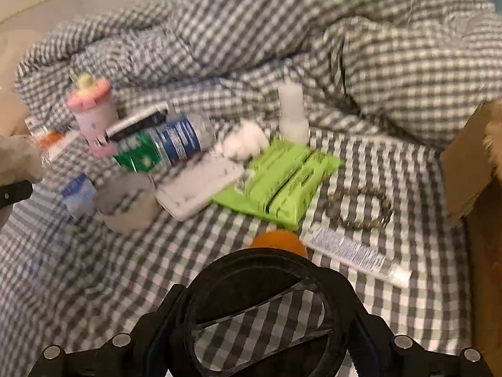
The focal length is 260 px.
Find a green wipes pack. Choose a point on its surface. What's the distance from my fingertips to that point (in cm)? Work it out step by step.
Where the fingertips would meet: pixel (265, 292), depth: about 12.9 cm
Green wipes pack: pixel (280, 183), depth: about 28.0 cm
Ahead = object depth - fingertip depth = 28.0 - 12.9 = 15.1 cm
Right of the fingertips: about 1.8 cm
Down from the fingertips: about -7.8 cm
Straight-line distance = sqrt(ahead^2 + right^2 + down^2) = sqrt(15.1^2 + 1.8^2 + (-7.8)^2) = 17.1 cm
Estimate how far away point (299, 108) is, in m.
0.323
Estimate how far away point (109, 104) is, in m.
0.372
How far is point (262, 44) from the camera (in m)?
0.333
